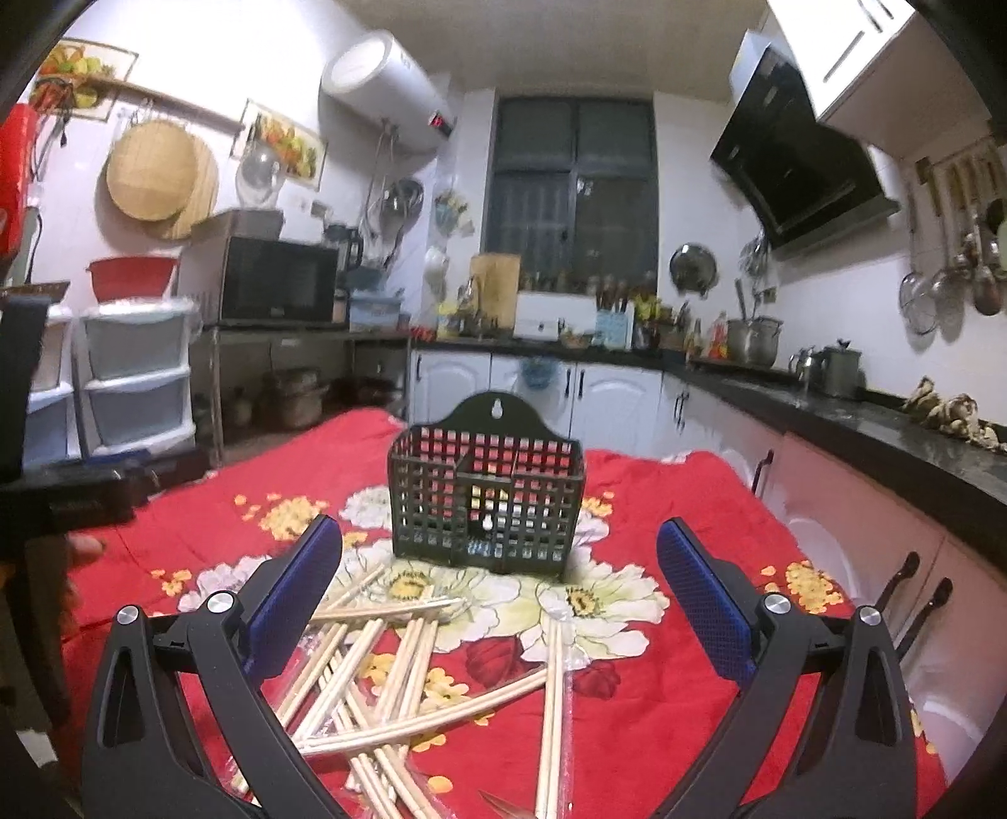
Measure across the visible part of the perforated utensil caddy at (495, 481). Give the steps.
True size ≈ 17.5 cm
Edge pixels: (388, 464), (581, 496)
Size in the image = sqrt((581 - 388)^2 + (496 - 464)^2) = 196 px
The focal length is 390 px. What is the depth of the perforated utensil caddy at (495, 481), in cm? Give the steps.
Distance = focal length * true size / size in the image = 390 * 17.5 / 196 = 34.8 cm
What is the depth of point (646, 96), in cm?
187.1
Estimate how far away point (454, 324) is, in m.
2.342
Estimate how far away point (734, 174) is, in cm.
124.1
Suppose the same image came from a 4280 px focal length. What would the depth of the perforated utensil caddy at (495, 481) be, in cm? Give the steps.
Distance = focal length * true size / size in the image = 4280 * 17.5 / 196 = 382.1 cm
